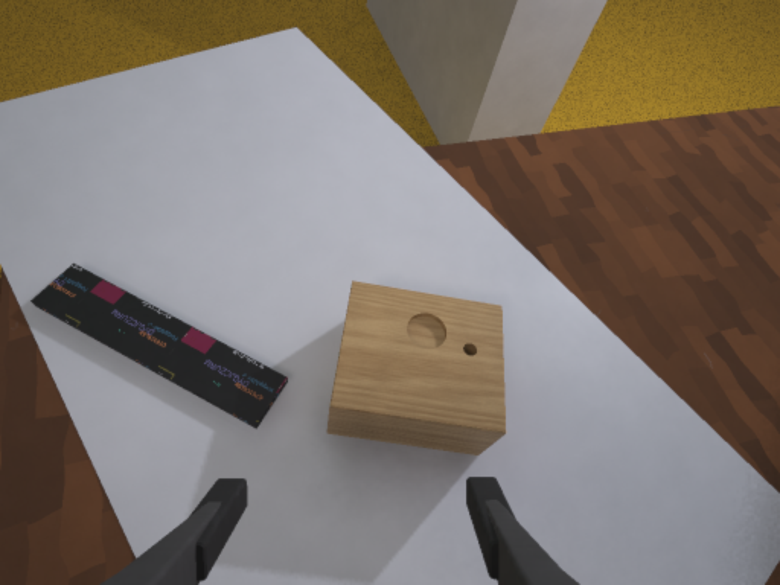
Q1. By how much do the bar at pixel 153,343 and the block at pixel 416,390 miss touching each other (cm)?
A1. 2 centimetres.

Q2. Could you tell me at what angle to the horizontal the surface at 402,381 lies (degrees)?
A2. 0°.

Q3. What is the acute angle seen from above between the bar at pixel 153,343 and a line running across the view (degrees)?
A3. 26°.

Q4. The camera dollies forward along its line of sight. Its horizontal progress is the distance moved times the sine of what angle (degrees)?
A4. 33°.

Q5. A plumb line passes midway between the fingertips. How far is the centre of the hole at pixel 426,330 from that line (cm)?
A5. 8 centimetres.

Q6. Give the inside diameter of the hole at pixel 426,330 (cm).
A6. 2 centimetres.

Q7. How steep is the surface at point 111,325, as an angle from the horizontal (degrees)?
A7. 0°.

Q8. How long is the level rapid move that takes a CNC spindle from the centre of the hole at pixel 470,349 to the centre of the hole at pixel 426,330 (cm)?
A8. 2 centimetres.

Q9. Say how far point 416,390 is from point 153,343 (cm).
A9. 13 centimetres.

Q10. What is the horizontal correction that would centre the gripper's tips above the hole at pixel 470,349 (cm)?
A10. 8 centimetres.

